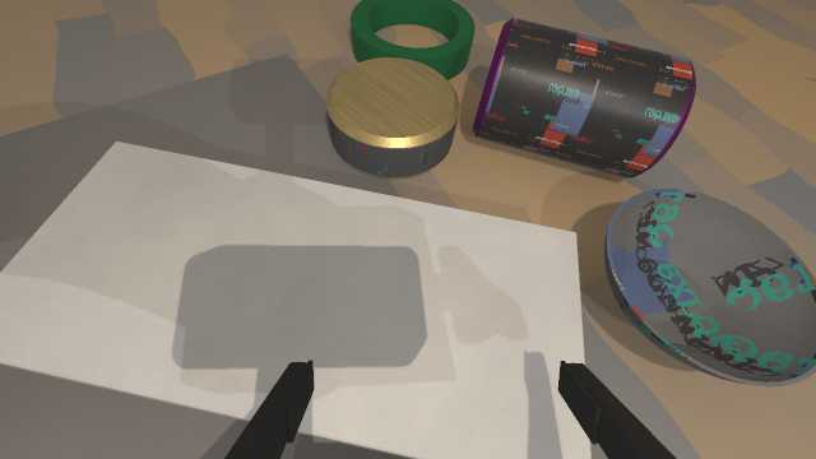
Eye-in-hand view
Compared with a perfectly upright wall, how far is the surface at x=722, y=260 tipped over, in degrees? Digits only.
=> 40
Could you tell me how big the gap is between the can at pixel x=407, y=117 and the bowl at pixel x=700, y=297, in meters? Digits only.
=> 0.102
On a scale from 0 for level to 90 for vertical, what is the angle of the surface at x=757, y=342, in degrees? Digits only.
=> 51
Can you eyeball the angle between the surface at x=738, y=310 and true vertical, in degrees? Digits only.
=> 43
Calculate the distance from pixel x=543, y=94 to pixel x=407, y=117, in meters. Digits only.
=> 0.078
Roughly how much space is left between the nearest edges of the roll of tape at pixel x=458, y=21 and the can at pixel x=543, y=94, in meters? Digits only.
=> 0.032
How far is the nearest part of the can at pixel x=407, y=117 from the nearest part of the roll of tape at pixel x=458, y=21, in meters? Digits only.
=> 0.016
